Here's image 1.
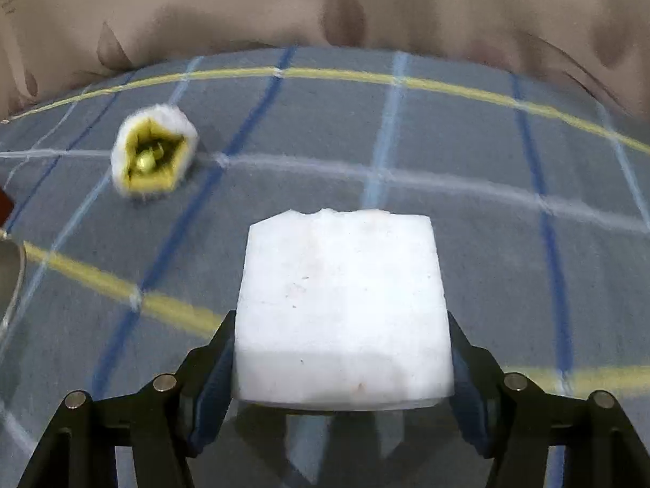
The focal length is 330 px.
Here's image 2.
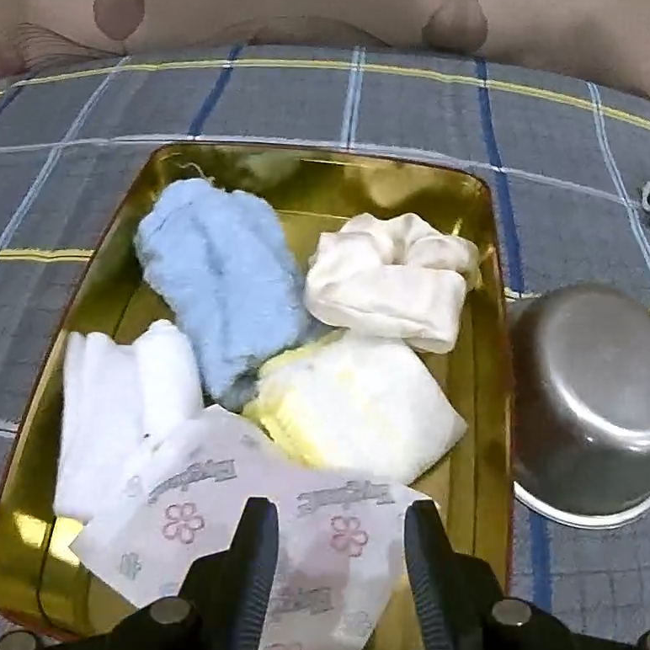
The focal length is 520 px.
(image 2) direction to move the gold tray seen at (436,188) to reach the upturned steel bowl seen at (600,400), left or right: right
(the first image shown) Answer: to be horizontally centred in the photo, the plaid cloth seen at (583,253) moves left.
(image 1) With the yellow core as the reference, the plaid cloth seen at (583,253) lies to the right in the picture.
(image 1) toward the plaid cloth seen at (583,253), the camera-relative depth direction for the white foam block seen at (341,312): farther
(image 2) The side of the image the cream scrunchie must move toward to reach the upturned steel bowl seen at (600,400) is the right.
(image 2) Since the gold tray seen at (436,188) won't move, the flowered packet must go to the right in the image to meet it.
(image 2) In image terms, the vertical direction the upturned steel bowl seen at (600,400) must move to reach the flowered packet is down.
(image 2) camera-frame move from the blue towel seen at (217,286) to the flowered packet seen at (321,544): 0.05 metres to the right, 0.09 metres down and 0.07 metres back
